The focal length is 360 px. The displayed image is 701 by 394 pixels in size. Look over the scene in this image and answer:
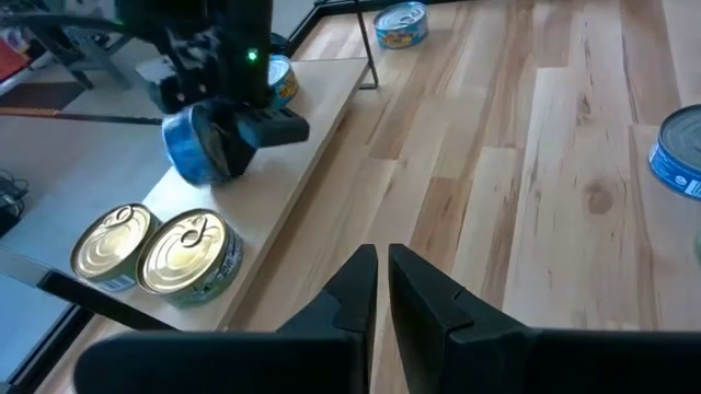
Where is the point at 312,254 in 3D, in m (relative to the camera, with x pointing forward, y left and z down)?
(0.361, 0.041, 0.055)

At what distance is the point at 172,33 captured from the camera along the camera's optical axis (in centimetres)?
27.9

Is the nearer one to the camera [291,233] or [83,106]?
[291,233]

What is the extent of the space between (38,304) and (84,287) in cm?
208.3

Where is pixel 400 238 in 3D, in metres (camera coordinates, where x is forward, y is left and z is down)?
(0.344, -0.046, 0.036)

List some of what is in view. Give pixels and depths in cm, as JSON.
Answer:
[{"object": "blue can", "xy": [188, 148], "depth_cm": 35.1}]

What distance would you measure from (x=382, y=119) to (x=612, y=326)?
32.4 centimetres

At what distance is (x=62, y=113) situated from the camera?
10.493 ft

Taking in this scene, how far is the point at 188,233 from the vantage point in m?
0.319

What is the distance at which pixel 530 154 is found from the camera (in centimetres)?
36.0

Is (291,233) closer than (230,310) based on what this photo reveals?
No

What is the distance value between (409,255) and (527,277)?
0.768 feet

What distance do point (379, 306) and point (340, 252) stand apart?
71mm

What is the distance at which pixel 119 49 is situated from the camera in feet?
11.288

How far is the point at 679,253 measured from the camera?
264mm

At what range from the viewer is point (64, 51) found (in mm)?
3114

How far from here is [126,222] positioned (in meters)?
0.354

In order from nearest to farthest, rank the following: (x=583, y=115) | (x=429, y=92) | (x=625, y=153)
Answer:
1. (x=625, y=153)
2. (x=583, y=115)
3. (x=429, y=92)
